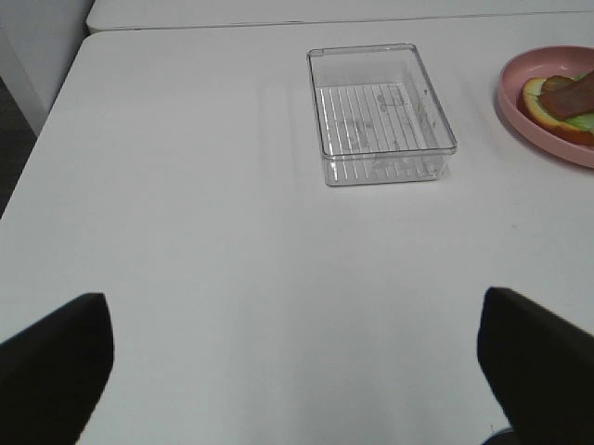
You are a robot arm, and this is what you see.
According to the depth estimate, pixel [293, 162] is 50.2 centimeters from the camera.
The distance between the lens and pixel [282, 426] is 32.9 centimeters.
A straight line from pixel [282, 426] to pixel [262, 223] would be 18.5 centimeters long.
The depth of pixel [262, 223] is 44.8 centimeters.
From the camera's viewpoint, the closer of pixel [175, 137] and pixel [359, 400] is pixel [359, 400].
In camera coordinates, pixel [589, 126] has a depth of 49.4 centimeters.
